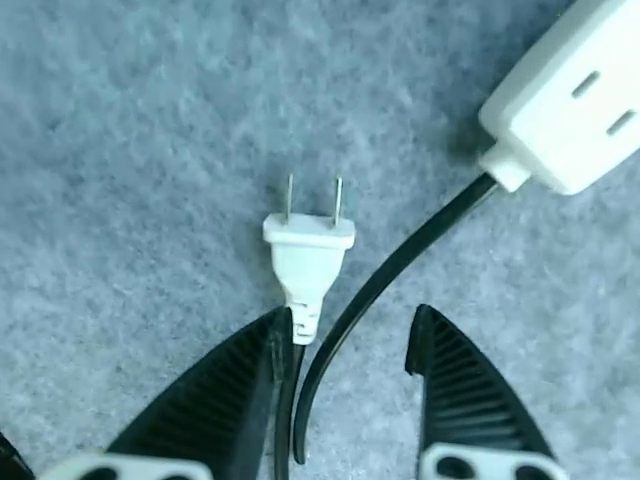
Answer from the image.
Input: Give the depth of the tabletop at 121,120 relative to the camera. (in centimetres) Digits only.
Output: 11.5
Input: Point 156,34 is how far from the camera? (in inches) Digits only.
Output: 4.2
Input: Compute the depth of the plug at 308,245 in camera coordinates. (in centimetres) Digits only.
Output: 12.2
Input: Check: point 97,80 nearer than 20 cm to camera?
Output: yes
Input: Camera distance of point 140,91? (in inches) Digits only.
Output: 4.4
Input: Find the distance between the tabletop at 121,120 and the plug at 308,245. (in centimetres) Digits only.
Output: 5.7
